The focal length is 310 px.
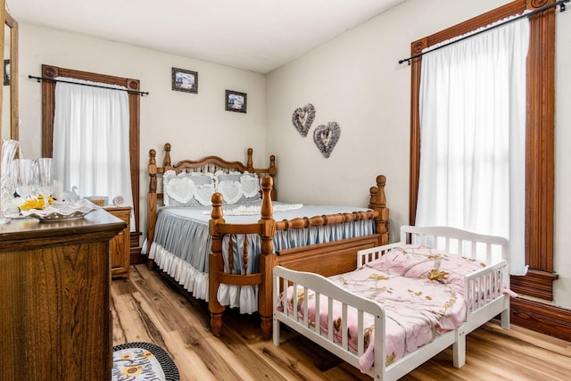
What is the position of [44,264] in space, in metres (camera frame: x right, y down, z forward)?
(-0.64, 0.20, 0.83)

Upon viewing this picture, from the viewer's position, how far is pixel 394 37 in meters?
2.99

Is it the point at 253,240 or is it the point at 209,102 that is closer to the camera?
the point at 253,240

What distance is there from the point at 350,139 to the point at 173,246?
213 centimetres

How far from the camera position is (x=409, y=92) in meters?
2.87

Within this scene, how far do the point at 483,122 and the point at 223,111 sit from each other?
10.7 ft

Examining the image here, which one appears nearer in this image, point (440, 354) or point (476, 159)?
point (440, 354)

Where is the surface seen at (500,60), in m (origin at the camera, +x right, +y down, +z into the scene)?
(1.53, -0.93, 2.24)

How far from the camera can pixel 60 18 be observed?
10.3ft

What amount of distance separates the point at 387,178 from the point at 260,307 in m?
1.75

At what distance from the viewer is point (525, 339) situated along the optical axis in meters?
2.05

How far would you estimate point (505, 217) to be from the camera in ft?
7.33

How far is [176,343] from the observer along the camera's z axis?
2029 mm

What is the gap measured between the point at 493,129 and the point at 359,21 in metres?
1.79

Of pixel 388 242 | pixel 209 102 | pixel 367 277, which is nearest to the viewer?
pixel 367 277

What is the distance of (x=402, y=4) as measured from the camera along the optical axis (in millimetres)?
2908

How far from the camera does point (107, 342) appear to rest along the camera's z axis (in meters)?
0.92

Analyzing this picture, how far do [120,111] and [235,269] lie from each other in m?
2.64

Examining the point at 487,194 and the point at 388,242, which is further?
the point at 388,242

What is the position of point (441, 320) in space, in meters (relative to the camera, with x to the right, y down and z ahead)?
(0.82, 0.68, 1.65)

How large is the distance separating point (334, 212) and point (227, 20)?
2.22 m

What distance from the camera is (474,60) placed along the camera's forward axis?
238 centimetres

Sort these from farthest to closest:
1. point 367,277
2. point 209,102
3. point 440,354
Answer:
1. point 209,102
2. point 367,277
3. point 440,354
